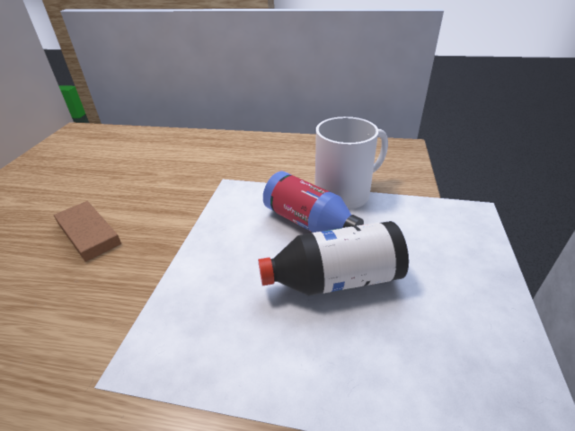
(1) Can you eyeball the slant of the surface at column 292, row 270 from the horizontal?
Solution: 60°
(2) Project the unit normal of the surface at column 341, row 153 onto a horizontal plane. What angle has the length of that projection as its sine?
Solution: 90°
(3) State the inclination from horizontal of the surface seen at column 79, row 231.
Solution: 0°
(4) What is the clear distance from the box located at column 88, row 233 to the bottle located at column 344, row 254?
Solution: 8.1 inches
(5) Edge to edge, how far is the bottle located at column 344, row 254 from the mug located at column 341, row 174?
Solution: 3.6 inches
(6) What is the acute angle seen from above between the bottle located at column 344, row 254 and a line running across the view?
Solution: 12°
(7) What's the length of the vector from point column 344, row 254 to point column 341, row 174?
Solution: 6.1 inches
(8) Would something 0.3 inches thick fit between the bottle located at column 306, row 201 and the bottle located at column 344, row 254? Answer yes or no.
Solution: no
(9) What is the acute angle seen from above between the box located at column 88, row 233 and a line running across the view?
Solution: 47°
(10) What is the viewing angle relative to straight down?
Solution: 52°
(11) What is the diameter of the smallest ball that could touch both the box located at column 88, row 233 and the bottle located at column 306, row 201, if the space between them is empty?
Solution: 7.8 inches
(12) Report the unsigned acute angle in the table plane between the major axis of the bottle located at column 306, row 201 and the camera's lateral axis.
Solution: 42°
